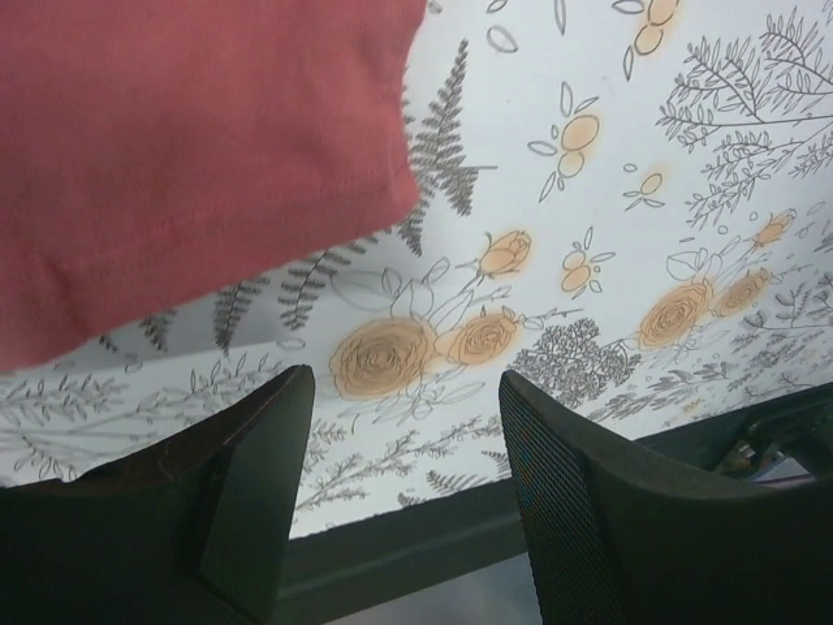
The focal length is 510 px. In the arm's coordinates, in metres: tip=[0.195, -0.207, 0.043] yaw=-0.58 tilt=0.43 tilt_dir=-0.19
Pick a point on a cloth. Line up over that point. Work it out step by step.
Cloth: at (191, 143)
Going straight down, the gripper lands at: (368, 319)
Gap right in the image ≈ -0.039 m
Gap up in the image ≈ 0.067 m
Image right, in the arm's axes = (cos(yaw), sin(yaw)) = (cos(-0.58), sin(-0.58)) = (0.836, -0.548)
Image up, in the arm's axes = (-sin(yaw), cos(yaw)) = (0.548, 0.836)
Move = gap right × image right + gap up × image up = -0.039 × (0.836, -0.548) + 0.067 × (0.548, 0.836) = (0.004, 0.077) m
Goal = tip + move = (0.195, -0.207) + (0.004, 0.077) = (0.199, -0.130) m
Distance to move = √(0.004² + 0.077²) = 0.077 m
Lined up to begin with (within 0.02 m)? 0.077 ≥ 0.02, so no
